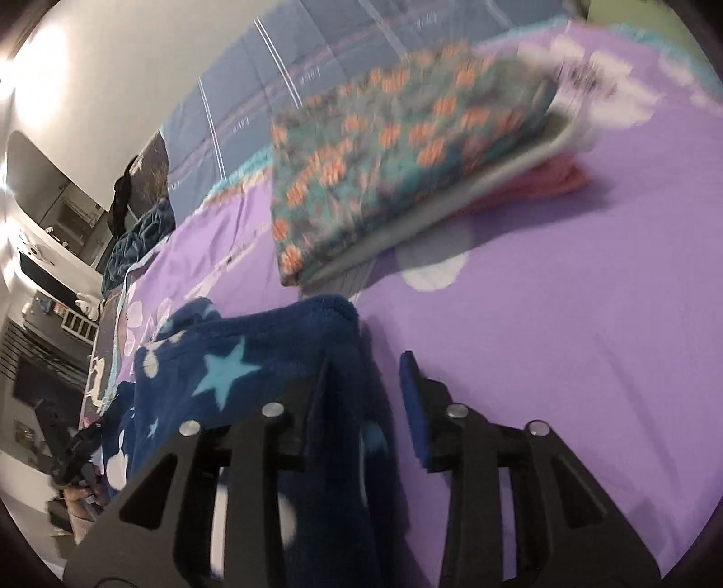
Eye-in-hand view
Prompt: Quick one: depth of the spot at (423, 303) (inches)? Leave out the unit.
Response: 6.2

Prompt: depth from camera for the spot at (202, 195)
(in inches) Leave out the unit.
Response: 30.4

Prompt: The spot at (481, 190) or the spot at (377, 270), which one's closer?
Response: spot at (481, 190)

